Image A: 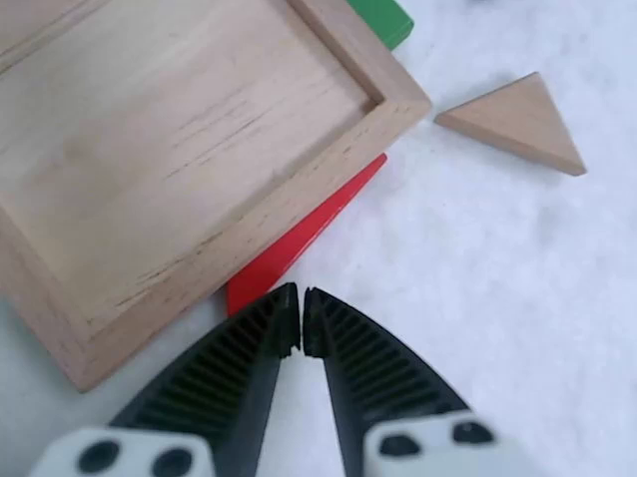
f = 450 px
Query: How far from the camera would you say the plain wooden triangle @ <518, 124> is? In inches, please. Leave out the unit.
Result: 5.4
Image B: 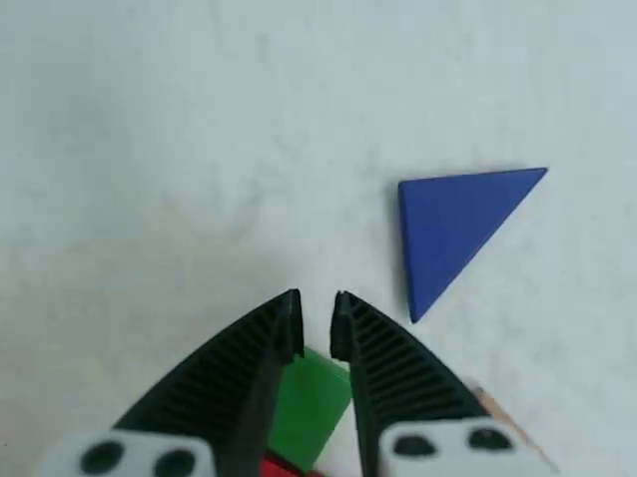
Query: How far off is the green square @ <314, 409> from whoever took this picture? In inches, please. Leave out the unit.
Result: 5.9
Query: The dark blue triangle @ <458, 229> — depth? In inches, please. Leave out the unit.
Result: 5.8
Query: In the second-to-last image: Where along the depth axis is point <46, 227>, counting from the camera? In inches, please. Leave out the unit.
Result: 4.9
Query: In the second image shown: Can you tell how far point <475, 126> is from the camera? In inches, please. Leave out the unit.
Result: 5.9
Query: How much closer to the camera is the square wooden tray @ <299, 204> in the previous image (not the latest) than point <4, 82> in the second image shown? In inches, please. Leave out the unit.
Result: 1.7
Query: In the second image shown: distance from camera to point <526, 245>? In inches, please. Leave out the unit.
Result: 5.9
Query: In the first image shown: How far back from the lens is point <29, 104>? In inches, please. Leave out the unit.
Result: 5.0
